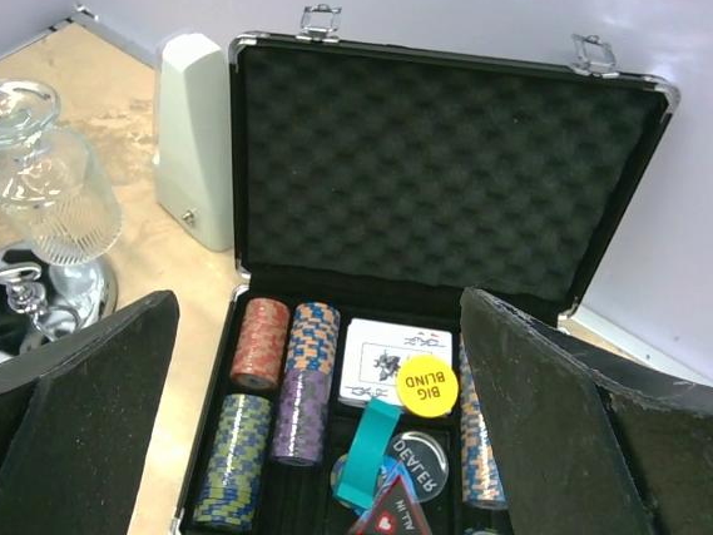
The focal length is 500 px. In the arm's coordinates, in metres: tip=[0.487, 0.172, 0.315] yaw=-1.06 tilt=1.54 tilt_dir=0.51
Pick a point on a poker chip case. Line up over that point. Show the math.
Poker chip case: pixel (407, 177)
Going straight down, the gripper lands at: (308, 489)
Gap right in the image ~ 0.073 m
Gap up in the image ~ 0.198 m
Image right, in the arm's axes = (cos(yaw), sin(yaw)) = (cos(-1.06), sin(-1.06)) = (0.489, -0.872)
Image up, in the arm's axes = (-sin(yaw), cos(yaw)) = (0.872, 0.489)
Move = gap right * image right + gap up * image up = 0.073 * (0.489, -0.872) + 0.198 * (0.872, 0.489) = (0.208, 0.033) m
Goal = tip + move = (0.487, 0.172) + (0.208, 0.033) = (0.695, 0.205) m
Length of the move = sqrt(0.208**2 + 0.033**2) = 0.211 m
Already lined up (within 0.02 m)? 0.211 >= 0.02, so no
